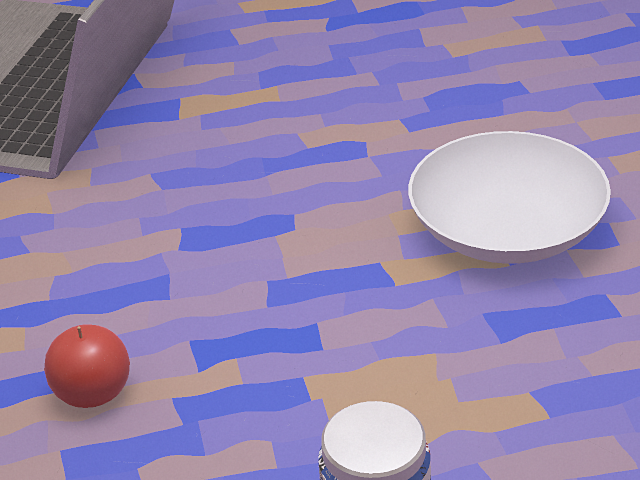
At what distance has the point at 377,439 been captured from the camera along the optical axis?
3.127 ft

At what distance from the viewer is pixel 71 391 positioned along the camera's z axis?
3.676ft

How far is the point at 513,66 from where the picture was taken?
1.512m

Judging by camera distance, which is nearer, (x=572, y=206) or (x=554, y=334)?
(x=554, y=334)

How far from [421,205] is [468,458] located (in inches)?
11.03

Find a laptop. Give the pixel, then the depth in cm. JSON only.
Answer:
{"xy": [44, 70], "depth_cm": 153.7}

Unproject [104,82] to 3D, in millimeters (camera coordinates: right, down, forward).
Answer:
(-212, -155, 1433)

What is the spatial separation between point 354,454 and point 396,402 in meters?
0.200

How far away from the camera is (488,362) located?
1.169 m

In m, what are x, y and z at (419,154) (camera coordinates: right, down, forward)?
(0.096, -0.082, 1.399)

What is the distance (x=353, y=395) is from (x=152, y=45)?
0.586m

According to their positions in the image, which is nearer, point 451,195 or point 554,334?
point 554,334

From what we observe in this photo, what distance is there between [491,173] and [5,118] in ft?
1.629

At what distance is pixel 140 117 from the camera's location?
4.848ft

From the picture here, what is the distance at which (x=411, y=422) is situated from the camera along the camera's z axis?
963mm

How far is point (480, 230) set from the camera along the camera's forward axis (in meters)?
1.296

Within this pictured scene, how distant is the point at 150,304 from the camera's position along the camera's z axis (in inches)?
49.18
